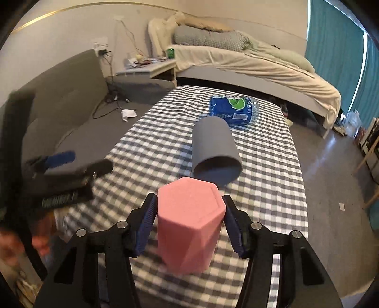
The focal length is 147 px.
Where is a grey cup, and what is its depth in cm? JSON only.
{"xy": [215, 151], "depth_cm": 17.8}
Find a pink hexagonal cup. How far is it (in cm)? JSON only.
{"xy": [189, 224], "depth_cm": 8.4}
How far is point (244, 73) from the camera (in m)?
1.135
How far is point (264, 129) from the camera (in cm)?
32.7
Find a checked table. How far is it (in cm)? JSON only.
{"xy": [271, 189], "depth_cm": 21.5}
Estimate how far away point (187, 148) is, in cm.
28.0
